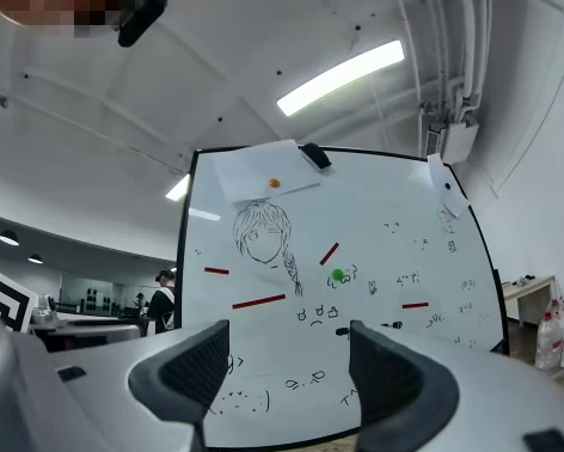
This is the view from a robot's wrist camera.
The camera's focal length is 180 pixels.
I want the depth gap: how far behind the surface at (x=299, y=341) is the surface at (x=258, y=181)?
0.6 feet
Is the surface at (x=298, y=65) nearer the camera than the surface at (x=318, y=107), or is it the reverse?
the surface at (x=298, y=65)
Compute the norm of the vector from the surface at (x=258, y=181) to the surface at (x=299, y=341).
1.5 feet
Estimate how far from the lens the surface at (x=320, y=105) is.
7.5 feet
